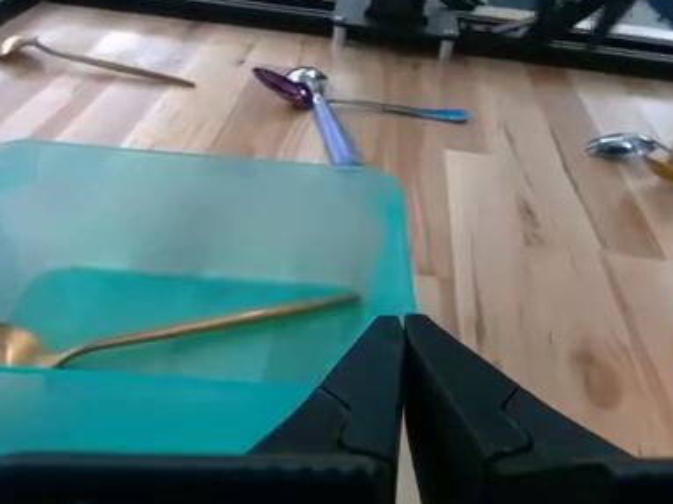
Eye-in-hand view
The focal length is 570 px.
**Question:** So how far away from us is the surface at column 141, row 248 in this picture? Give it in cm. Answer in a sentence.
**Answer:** The camera is separated from the surface at column 141, row 248 by 29.1 cm.

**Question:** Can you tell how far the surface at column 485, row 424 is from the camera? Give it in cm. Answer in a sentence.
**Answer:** In camera coordinates, the surface at column 485, row 424 has a depth of 6.5 cm.

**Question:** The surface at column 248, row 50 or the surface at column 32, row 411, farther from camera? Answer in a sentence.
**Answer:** Of the surface at column 248, row 50 and the surface at column 32, row 411, the one with the larger depth is the surface at column 248, row 50.

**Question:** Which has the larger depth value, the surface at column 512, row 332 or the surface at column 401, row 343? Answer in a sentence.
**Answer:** Comparing the surface at column 512, row 332 with the surface at column 401, row 343, the object at greater depth is the surface at column 512, row 332.

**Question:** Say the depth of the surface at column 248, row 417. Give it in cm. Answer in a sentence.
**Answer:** The distance between the lens and the surface at column 248, row 417 is 17.7 cm.

